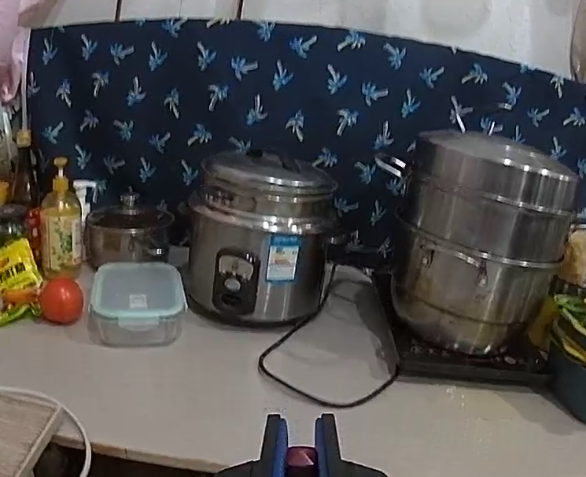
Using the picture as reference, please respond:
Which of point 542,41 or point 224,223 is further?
point 542,41

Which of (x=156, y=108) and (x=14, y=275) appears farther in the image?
(x=156, y=108)

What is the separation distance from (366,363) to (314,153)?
45.5cm

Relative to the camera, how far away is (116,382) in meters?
0.610

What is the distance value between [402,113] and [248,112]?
1.031 feet

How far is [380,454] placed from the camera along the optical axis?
544mm

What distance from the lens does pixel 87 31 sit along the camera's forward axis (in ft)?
3.010

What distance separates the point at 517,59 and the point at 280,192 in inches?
28.81

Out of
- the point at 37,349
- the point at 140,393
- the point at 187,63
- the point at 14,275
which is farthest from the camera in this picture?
the point at 187,63

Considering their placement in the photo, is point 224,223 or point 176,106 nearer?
point 224,223

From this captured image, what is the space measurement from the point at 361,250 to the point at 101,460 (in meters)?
0.747

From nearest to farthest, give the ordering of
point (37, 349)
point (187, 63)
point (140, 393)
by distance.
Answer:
1. point (140, 393)
2. point (37, 349)
3. point (187, 63)

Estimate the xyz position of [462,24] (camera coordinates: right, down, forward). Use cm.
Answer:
(39.0, -51.4, 101.1)

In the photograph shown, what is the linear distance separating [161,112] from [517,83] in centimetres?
76.3

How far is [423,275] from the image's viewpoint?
0.719 m

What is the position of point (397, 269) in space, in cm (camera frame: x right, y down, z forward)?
(17.4, 5.0, 79.2)

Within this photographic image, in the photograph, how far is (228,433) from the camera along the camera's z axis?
54.8 cm

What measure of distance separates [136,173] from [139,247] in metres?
0.228

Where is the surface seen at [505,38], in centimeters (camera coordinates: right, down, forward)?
(50.1, -49.7, 101.7)

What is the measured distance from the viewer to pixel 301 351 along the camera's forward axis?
755mm

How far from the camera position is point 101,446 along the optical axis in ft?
1.615

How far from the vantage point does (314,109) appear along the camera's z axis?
0.963 m

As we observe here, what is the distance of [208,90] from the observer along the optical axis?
37.78 inches
